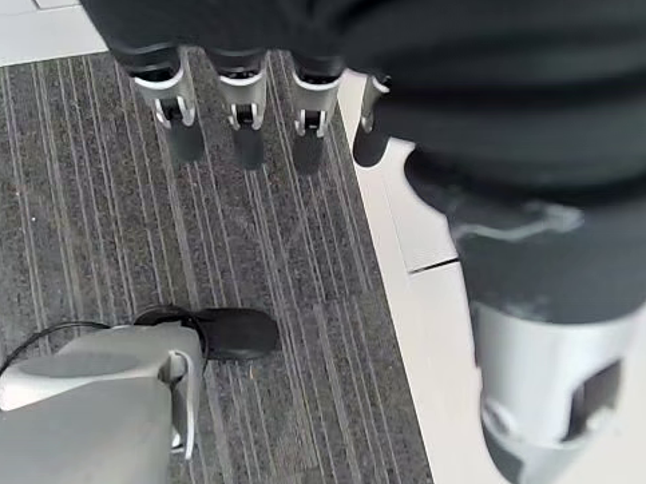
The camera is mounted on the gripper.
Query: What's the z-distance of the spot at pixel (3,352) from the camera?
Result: Approximately 529 mm
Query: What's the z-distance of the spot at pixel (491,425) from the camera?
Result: Approximately 92 mm
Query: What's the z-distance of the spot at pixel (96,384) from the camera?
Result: Approximately 241 mm
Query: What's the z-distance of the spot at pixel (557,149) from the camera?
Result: Approximately 48 mm
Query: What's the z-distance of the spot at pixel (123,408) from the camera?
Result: Approximately 222 mm
